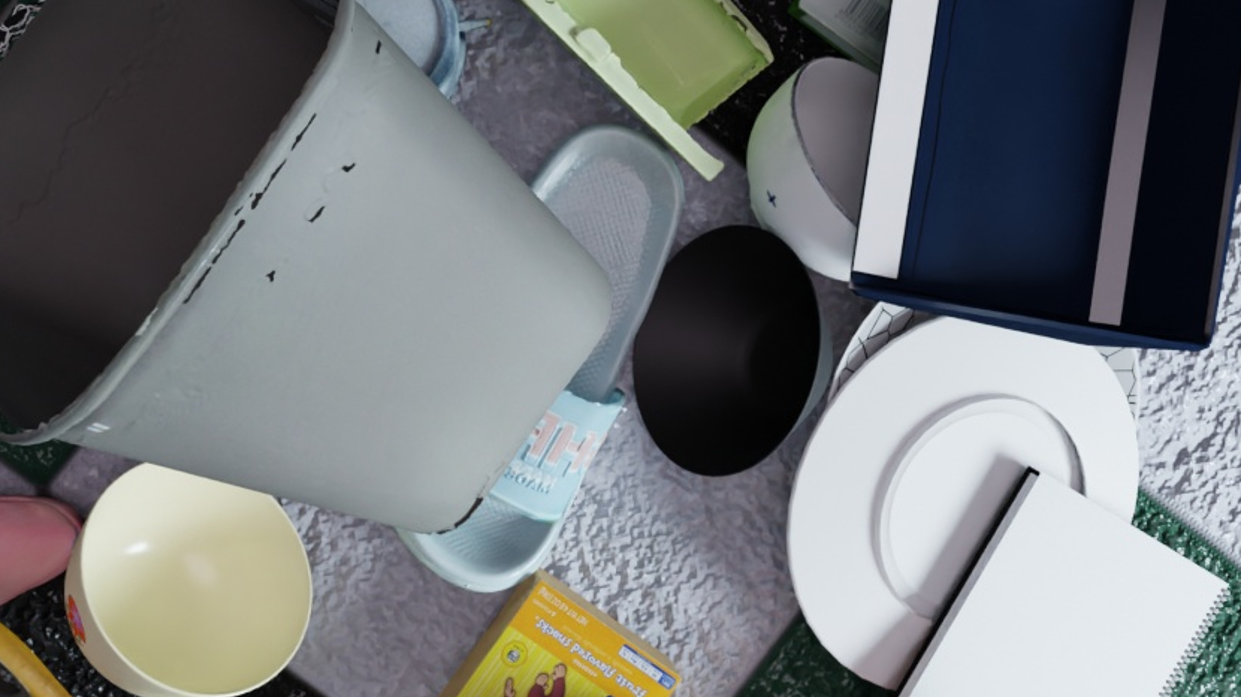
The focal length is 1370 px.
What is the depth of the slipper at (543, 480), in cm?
67.9
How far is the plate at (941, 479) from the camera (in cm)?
70.2
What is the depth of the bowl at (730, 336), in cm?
68.6
